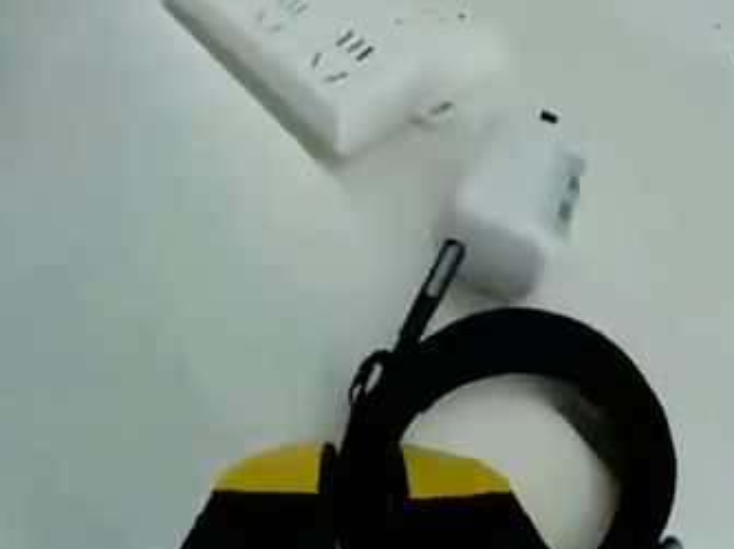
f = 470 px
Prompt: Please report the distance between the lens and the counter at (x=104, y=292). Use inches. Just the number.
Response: 6.1

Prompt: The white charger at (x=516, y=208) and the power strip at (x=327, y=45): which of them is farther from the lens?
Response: power strip

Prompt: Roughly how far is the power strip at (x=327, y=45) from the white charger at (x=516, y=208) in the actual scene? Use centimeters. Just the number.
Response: 10.1

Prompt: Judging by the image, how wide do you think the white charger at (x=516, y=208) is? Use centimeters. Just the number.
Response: 3.4

